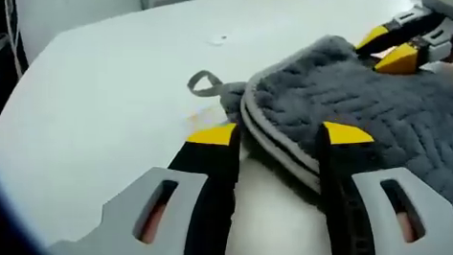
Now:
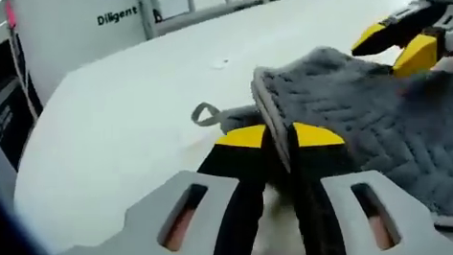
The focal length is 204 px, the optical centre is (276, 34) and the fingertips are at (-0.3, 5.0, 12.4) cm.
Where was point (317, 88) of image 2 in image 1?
[325, 80]
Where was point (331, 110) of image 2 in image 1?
[340, 101]
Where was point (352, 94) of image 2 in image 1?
[360, 84]
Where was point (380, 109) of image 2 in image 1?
[388, 101]
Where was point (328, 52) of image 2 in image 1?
[336, 41]
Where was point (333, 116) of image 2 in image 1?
[343, 107]
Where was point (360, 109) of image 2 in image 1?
[368, 99]
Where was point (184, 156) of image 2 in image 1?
[178, 129]
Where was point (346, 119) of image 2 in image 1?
[355, 109]
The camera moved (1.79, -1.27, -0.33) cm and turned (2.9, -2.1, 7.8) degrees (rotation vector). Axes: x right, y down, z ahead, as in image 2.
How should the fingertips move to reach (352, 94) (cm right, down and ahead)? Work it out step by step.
In image 1: (360, 84)
Lens distortion: small
With the camera's turn undone = (360, 84) rotated by (-2.9, 2.1, -7.8) degrees = (377, 83)
Disparity in x = 377 - 352 = 25 px
Pixels from centre = 377 - 276 = 101 px
Depth = (focal length * move right - pixels from centre * move ahead) / disparity = (204 * 1.79 - 101 * (-0.33)) / 25 = (365.16 - (-33.33)) / 25 = 398.49 / 25 = 15.9 cm
Right of the camera: about 6.4 cm
Down from the camera: about 5.1 cm
Offset = (right, down, depth) - fingertips = (6.4, 5.1, 15.9) - (-0.3, 5.0, 12.4) = (6.7, 0.1, 3.5) cm
Would the fingertips close on that exact spot? no
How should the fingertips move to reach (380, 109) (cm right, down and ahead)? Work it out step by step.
In image 1: (388, 101)
Lens distortion: too large to triangulate
Depth by eye: about 13.7 cm
Right of the camera: about 8.1 cm
Down from the camera: about 5.9 cm
Offset = (right, down, depth) - fingertips = (8.1, 5.9, 13.7) - (-0.3, 5.0, 12.4) = (8.4, 0.9, 1.3) cm
Would the fingertips close on that exact spot? no
